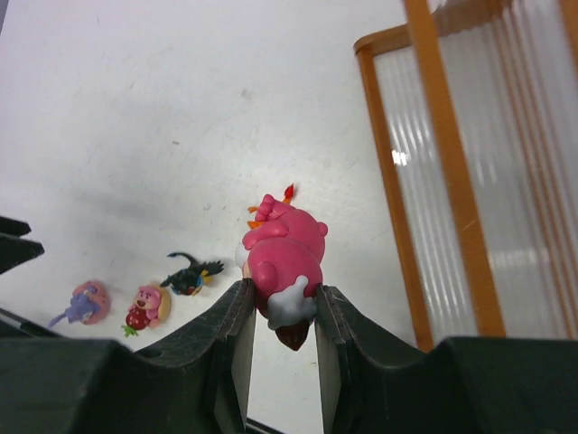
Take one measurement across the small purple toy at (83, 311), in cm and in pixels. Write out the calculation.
Physical size ≈ 5.0 cm
Endpoints: (70, 302), (97, 322)
Size in the image = √((97 − 70)² + (322 − 302)²) = 34 px
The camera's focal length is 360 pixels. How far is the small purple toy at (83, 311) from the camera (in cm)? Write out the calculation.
Distance = focal length × physical size ÷ size in the image = 360 × 5.0 ÷ 34 = 52.9 cm
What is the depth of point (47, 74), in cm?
59.7
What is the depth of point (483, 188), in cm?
44.1
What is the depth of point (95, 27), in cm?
57.9
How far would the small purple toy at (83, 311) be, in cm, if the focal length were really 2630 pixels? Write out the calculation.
Distance = focal length × physical size ÷ size in the image = 2630 × 5.0 ÷ 34 = 386.8 cm
